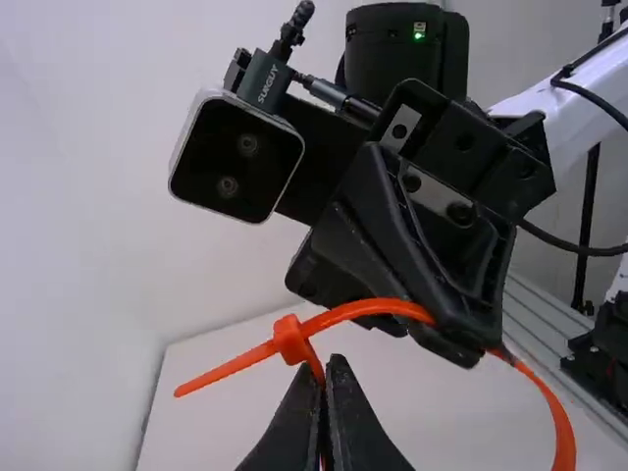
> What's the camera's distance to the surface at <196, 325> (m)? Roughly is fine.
approximately 0.93 m
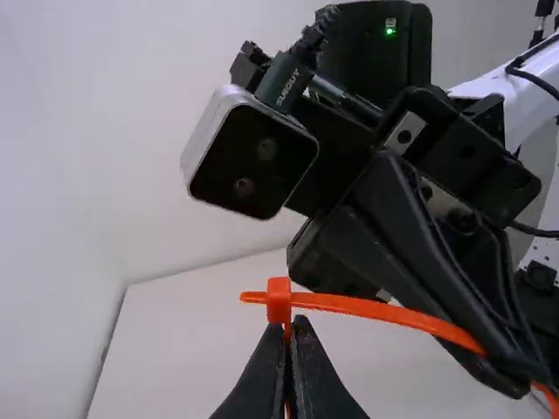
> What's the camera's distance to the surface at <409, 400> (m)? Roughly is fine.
approximately 0.52 m
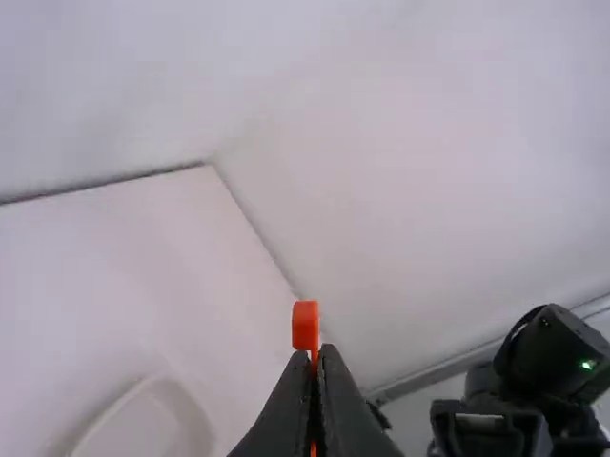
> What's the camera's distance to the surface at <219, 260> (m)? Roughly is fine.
approximately 0.79 m
